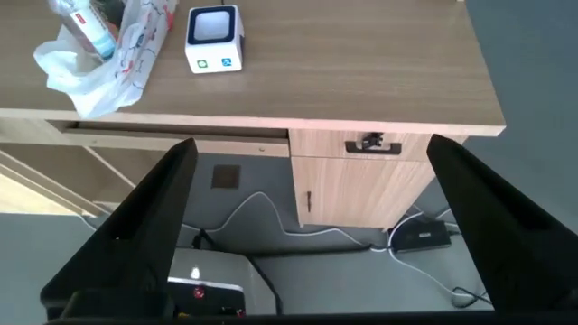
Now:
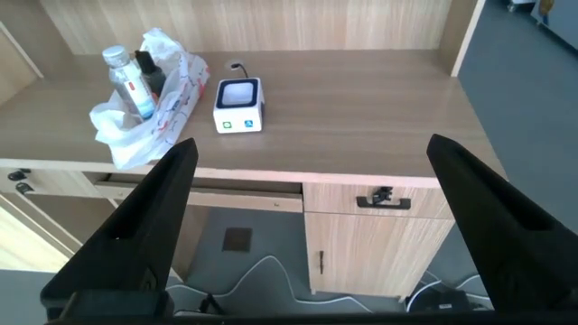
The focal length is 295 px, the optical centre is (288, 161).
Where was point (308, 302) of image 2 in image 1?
[297, 234]
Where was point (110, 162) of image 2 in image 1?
[73, 109]
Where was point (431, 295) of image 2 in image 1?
[413, 226]
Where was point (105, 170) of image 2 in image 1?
[70, 118]
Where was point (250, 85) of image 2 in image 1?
[226, 14]
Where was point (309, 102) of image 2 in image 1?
[295, 34]
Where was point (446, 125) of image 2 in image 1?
[445, 63]
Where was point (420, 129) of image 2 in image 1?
[417, 67]
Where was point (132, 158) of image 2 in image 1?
[97, 106]
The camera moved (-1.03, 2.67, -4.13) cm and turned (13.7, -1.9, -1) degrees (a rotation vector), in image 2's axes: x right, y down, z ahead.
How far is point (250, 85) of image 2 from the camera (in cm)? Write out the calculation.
Same point in image 1: (226, 14)
Lens distortion: small
Corrected for the turn = (226, 14) rotated by (-13.7, 1.9, 1) degrees = (243, 94)
Disparity in y = 94 − 85 = 9 px, too small to triangulate
Estimated depth ≈ 62.6 cm
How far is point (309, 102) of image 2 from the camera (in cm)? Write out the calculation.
Same point in image 1: (295, 34)
Lens distortion: small
Corrected for the turn = (295, 34) rotated by (-13.7, 1.9, 1) degrees = (306, 111)
Disparity in y = 111 − 102 = 9 px, too small to triangulate
Estimated depth ≈ 64.6 cm
